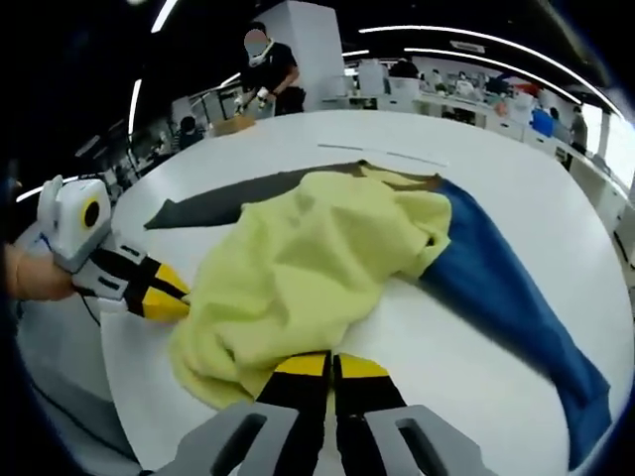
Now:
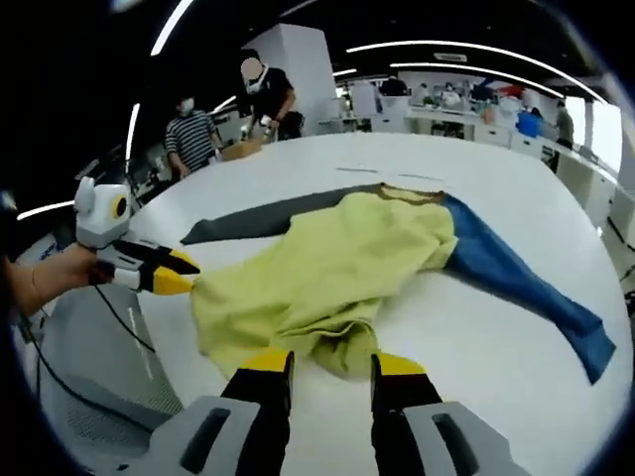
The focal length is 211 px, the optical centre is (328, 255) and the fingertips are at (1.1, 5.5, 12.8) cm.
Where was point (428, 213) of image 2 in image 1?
[415, 201]
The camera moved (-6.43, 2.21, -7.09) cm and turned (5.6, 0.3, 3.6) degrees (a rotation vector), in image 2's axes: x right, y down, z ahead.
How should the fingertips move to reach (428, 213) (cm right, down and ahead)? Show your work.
Match in image 1: (415, 201)
Lens distortion: too large to triangulate
Depth ~ 27.8 cm
Right of the camera ~ 14.5 cm
Down from the camera ~ -6.1 cm
From the fingertips = (right, down, depth) - fingertips = (14.5, -6.1, 27.8) - (1.1, 5.5, 12.8) = (13.4, -11.6, 15.0) cm
If I closed now, would that point be between the fingertips? no
